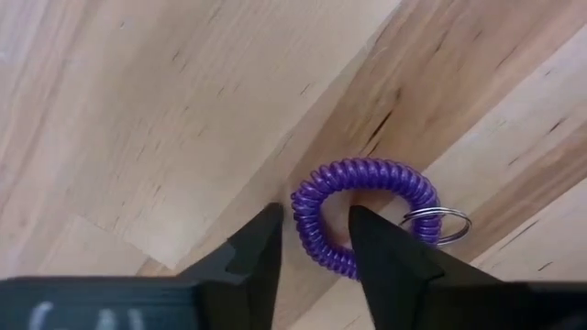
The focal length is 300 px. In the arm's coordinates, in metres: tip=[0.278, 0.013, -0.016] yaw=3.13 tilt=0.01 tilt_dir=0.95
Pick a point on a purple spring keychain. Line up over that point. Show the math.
Purple spring keychain: pixel (367, 171)
Spot straight below the gripper: (323, 220)
Gap right in the image ≈ 0.012 m
Gap up in the image ≈ 0.025 m
Image right, in the arm's axes = (cos(yaw), sin(yaw)) = (cos(3.13), sin(3.13)) = (-1.000, 0.012)
Image up, in the arm's axes = (-sin(yaw), cos(yaw)) = (-0.012, -1.000)
Move = gap right * image right + gap up * image up = 0.012 * (-1.000, 0.012) + 0.025 * (-0.012, -1.000) = (-0.012, -0.025) m
Target = tip + move = (0.278, 0.013) + (-0.012, -0.025) = (0.266, -0.012) m
Distance to move = sqrt((-0.012)^2 + (-0.025)^2) = 0.028 m
Lined up before the move (within 0.02 m)? 0.028 >= 0.02, so no
